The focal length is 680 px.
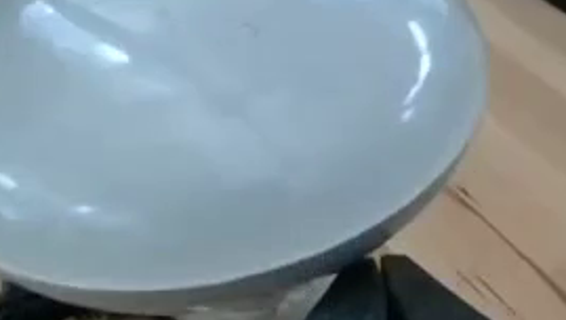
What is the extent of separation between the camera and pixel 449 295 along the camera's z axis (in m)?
0.086

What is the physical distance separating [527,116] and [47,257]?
28.1cm

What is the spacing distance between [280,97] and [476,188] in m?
0.212

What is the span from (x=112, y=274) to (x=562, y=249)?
231 millimetres

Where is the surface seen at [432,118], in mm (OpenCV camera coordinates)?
(24, -7, 109)

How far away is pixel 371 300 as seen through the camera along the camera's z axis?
0.278 feet

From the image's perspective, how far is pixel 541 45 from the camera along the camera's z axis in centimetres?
36.7

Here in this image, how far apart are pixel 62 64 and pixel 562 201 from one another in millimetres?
240

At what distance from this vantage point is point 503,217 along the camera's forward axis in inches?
11.53

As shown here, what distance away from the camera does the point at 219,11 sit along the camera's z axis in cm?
12.8

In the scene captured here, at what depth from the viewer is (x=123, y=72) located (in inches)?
4.76

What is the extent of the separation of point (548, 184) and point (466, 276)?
6.5 cm

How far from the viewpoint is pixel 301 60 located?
0.388ft

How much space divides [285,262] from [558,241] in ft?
0.719

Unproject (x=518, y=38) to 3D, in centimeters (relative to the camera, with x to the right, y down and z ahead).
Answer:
(13.0, -6.7, 37.3)

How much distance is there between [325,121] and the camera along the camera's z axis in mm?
111

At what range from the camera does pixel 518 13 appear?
1.270 feet

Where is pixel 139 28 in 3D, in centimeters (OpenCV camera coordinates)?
(-2.6, -2.4, 12.8)
